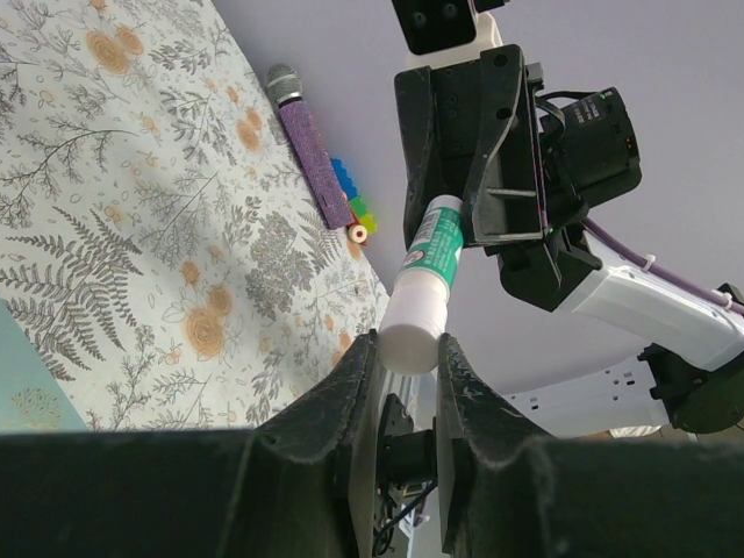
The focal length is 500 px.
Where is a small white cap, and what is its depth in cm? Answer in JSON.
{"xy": [413, 324], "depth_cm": 14.0}
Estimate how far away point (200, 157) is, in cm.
51.2
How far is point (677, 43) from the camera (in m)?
0.628
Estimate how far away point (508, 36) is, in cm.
65.0
